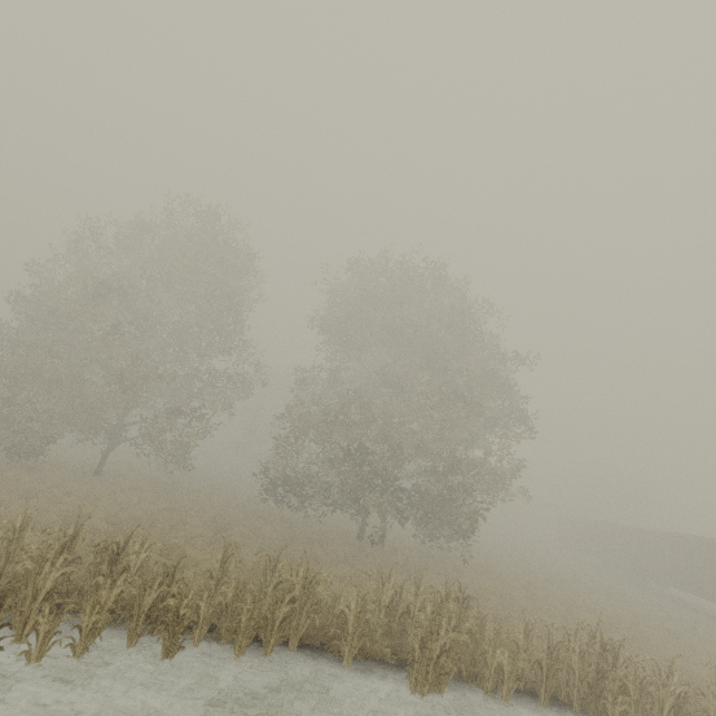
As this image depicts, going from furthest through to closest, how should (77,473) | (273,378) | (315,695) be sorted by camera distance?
(273,378)
(77,473)
(315,695)

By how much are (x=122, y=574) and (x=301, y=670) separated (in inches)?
172

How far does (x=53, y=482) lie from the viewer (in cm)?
2029

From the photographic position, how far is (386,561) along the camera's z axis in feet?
67.0

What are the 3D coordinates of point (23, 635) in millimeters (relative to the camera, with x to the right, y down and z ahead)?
(-6074, 5035, 7357)

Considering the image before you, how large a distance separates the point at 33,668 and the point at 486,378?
72.3 feet

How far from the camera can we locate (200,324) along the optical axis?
24.9 meters

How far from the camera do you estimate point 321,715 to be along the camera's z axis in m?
7.83

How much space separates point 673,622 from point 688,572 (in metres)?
7.60

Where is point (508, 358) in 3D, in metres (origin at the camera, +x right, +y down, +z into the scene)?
(8.70, 0.01, 24.42)

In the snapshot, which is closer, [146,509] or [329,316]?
[146,509]

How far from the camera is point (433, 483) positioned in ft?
66.8

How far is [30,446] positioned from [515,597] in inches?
1009

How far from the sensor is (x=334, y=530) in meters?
26.6

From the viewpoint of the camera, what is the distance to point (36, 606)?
24.5ft

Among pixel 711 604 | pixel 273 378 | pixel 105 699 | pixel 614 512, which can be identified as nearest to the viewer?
pixel 105 699

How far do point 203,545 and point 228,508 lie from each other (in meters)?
11.6

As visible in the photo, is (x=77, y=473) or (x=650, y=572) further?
(x=650, y=572)

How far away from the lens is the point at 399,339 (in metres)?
24.2

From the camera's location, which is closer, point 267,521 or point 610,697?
point 610,697

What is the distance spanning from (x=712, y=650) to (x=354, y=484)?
1698cm

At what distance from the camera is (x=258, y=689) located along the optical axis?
8.06 metres
